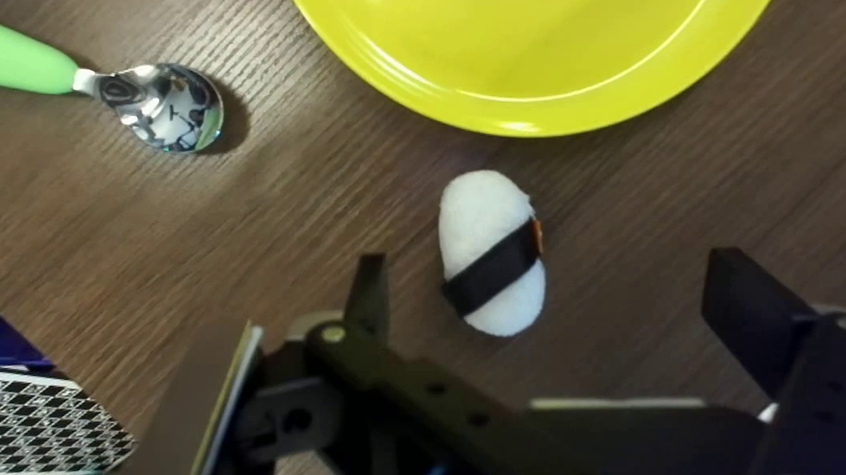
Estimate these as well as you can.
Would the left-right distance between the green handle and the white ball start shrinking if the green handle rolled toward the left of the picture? no
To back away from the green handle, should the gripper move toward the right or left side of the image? right
